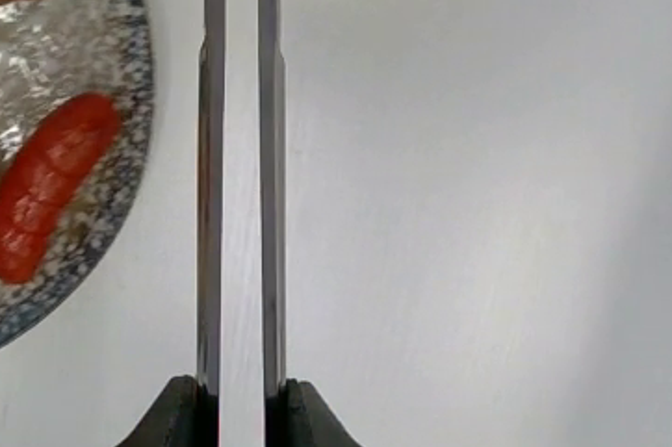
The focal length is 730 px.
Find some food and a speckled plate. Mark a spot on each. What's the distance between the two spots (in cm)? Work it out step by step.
Food: pixel (58, 156), depth ≈ 29.7 cm
Speckled plate: pixel (21, 58), depth ≈ 30.9 cm
Difference across the image ≈ 4.9 cm
Depth difference = 30.9 − 29.7 = 1.2 cm
Total distance = √(difference across the image² + depth difference²) = √(4.9² + 1.2²) = 5.0 cm
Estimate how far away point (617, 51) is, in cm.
35.1
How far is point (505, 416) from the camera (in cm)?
41.8
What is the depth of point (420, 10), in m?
0.332
